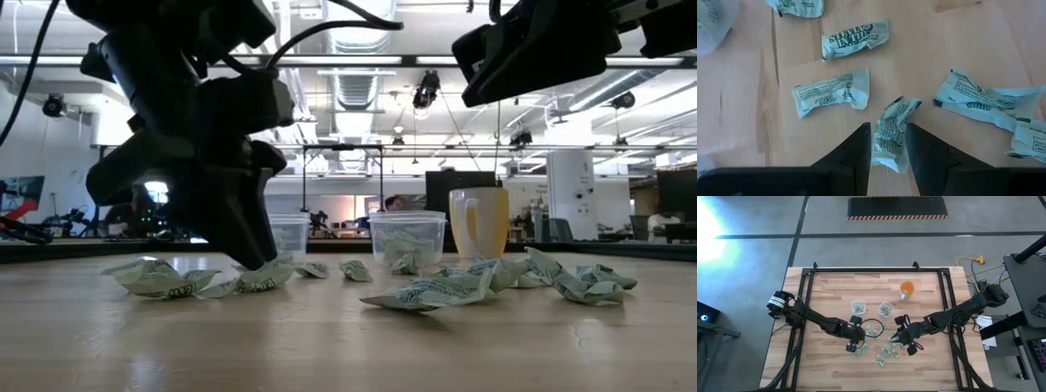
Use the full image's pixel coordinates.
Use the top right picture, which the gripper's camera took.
Euclidean distance to the crumpled pale green-and-white paper wrapper at <892, 133> from fingertips = 0.5cm
